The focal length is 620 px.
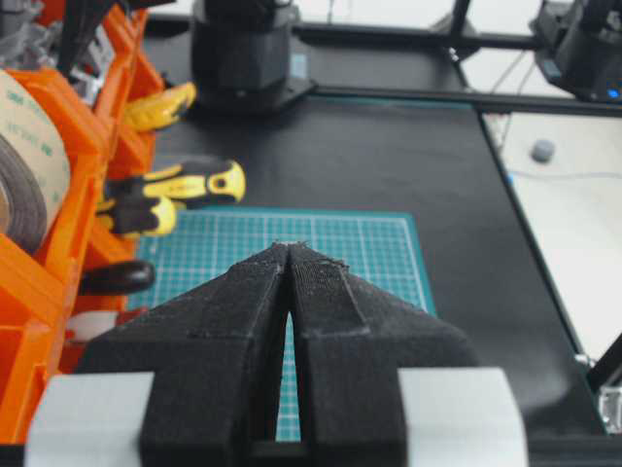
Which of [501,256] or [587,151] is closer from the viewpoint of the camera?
[501,256]

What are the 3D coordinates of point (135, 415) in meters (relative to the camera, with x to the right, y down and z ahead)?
(-0.017, 0.020, 0.065)

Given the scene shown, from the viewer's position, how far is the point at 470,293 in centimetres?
61.0

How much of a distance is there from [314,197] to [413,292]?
0.521 feet

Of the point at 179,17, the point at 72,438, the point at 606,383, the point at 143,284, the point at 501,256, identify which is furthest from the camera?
the point at 179,17

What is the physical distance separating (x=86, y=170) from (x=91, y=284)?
87mm

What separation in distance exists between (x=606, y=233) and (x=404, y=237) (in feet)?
4.63

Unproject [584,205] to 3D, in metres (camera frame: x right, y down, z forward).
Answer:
(0.876, -0.073, 1.892)

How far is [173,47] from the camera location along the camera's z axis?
34.05 inches

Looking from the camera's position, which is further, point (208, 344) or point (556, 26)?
point (556, 26)

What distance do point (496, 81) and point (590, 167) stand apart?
4.086 feet

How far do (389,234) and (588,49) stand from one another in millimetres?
427

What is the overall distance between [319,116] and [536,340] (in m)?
0.38

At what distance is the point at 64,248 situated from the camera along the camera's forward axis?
269 mm

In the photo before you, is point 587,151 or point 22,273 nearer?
point 22,273

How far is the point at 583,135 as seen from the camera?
2164 mm

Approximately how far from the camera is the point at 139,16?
1.402 ft

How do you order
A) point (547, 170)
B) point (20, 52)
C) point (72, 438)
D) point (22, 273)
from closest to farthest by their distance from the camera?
point (72, 438) < point (22, 273) < point (20, 52) < point (547, 170)

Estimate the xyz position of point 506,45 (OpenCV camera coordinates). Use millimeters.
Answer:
(327, -290, 970)

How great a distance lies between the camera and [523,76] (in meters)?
0.99

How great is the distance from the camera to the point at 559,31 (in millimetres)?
920

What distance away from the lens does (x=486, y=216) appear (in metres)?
0.69

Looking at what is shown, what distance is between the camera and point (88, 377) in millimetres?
71
